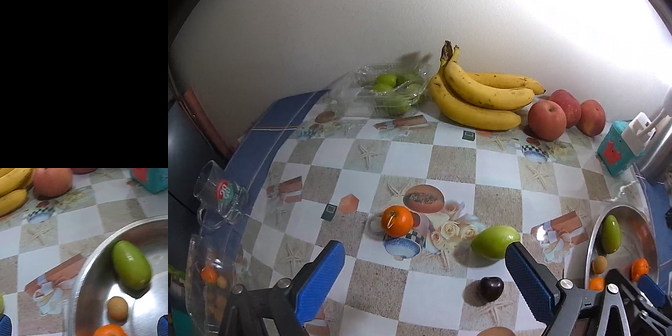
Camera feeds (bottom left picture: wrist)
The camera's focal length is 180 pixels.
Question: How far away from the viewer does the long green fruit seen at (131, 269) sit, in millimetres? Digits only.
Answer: 181

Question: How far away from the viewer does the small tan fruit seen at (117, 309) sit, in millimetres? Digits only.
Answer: 177

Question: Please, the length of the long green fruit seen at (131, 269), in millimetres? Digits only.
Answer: 58

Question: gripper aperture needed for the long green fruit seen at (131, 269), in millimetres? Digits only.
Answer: 37

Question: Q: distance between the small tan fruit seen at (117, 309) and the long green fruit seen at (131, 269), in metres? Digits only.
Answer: 0.044

